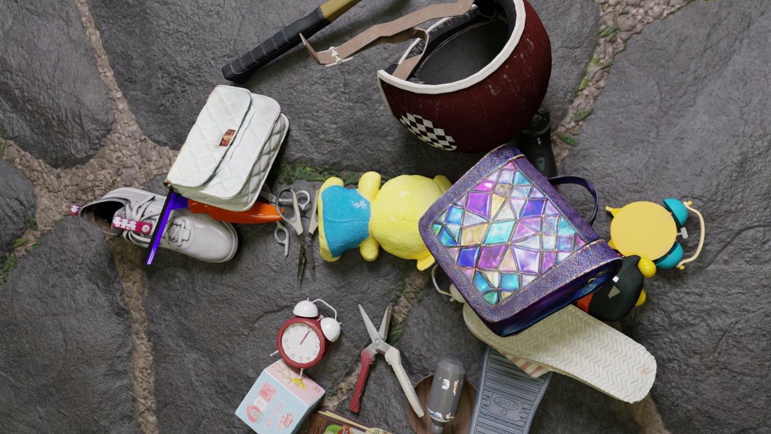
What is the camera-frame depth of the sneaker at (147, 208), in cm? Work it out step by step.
Opposite edges: (82, 205), (234, 256)
Real size parallel to the image plane ≈ 26.2 cm
Size in pixels = √((234 - 82)² + (256 - 205)²) = 160 px
Focal length ≈ 550 px
Depth = focal length × real size / size in pixels = 550 × 26.2 / 160 = 90.1 cm
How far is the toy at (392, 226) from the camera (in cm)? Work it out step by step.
Opposite edges: (320, 186), (451, 186)
Real size parallel to the image plane ≈ 19.9 cm
Size in pixels = 451 - 320 = 131 px
Depth = focal length × real size / size in pixels = 550 × 19.9 / 131 = 83.5 cm
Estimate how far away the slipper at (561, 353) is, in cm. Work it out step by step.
Opposite edges: (464, 304), (655, 376)
Real size parallel to the image plane ≈ 28.3 cm
Size in pixels = √((655 - 464)² + (376 - 304)²) = 204 px
Depth = focal length × real size / size in pixels = 550 × 28.3 / 204 = 76.3 cm
